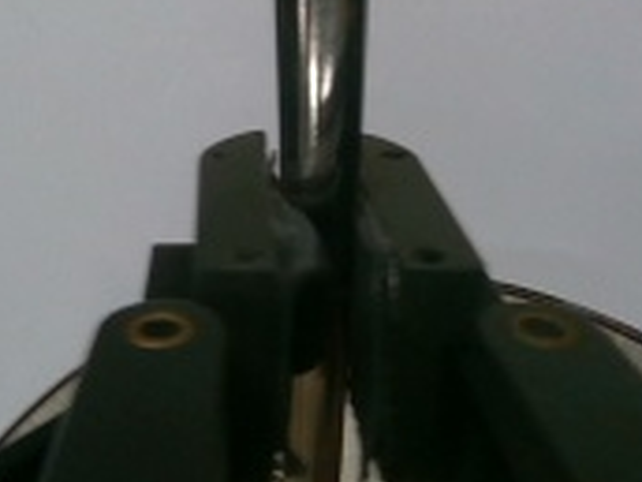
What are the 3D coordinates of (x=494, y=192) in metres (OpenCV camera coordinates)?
(0.039, -0.012, 0.192)

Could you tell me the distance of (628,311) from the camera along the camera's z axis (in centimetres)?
17.6

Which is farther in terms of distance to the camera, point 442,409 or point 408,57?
point 408,57

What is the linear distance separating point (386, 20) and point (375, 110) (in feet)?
0.092

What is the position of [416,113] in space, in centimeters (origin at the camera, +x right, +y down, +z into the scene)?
(2.3, -3.2, 20.3)

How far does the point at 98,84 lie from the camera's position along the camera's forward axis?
0.757 feet

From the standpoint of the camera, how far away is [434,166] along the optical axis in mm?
198

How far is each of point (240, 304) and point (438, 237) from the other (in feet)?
0.069

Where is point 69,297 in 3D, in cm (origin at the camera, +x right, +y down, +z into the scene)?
(-6.5, 1.4, 20.5)

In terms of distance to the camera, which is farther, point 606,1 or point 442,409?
point 606,1

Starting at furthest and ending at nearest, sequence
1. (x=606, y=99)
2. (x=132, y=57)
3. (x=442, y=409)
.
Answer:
(x=132, y=57) → (x=606, y=99) → (x=442, y=409)

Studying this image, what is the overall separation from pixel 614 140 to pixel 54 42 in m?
0.162

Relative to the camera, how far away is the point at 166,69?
227 millimetres

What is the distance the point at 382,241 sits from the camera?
8.2 cm

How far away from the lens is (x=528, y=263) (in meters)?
0.184

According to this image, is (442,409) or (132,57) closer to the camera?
(442,409)

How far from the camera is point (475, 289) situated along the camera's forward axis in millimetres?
78

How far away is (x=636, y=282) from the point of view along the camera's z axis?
0.178 meters

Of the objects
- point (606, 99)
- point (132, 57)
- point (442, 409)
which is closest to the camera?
point (442, 409)

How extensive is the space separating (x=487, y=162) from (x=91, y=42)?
12.3 centimetres

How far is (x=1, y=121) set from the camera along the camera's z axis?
0.765 feet

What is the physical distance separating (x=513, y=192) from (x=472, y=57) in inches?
1.53

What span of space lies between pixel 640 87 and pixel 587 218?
3.5cm
